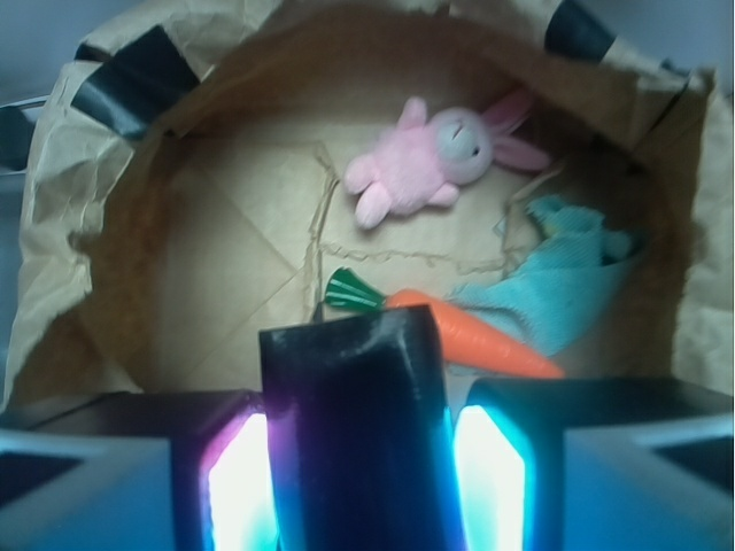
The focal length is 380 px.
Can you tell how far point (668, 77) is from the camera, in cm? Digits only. 9.3
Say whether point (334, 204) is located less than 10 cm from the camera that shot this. Nope.
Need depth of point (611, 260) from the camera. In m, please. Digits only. 0.176
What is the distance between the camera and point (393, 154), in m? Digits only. 0.179
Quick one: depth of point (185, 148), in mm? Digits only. 217
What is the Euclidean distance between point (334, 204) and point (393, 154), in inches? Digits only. 1.8
